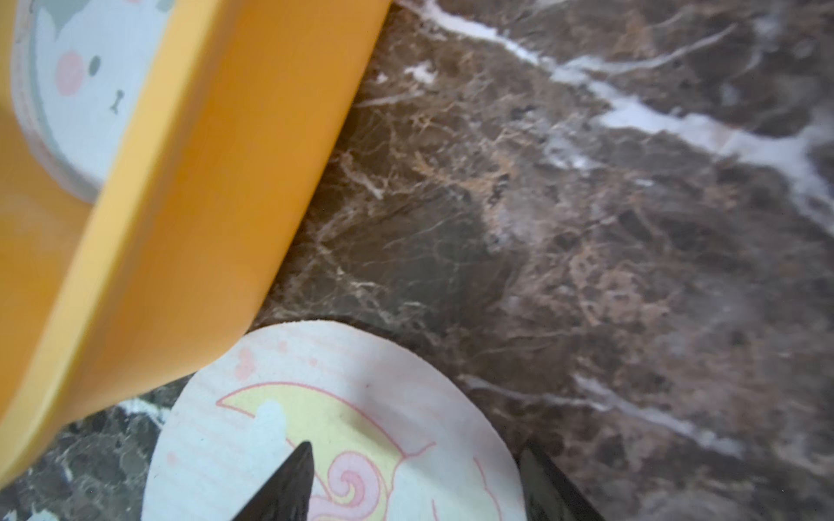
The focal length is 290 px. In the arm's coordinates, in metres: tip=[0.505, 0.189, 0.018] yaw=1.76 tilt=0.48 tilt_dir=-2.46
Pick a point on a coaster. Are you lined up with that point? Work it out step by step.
Coaster: at (412, 456)
Going straight down, the gripper lands at: (435, 408)
Error right in the image ≈ -0.008 m
Error up in the image ≈ -0.018 m
Image right, in the arm's axes = (cos(yaw), sin(yaw)) = (cos(1.76), sin(1.76)) = (-0.188, 0.982)
Image up, in the arm's axes = (-sin(yaw), cos(yaw)) = (-0.982, -0.188)
Move = error right × image right + error up × image up = -0.008 × (-0.188, 0.982) + (-0.018) × (-0.982, -0.188) = (0.019, -0.004) m
Target = tip + move = (0.505, 0.189) + (0.019, -0.004) = (0.524, 0.185) m
Length of the move = √(0.019² + (-0.004)²) = 0.019 m
Lined up (within 0.02 m)? 0.019 < 0.02, so yes
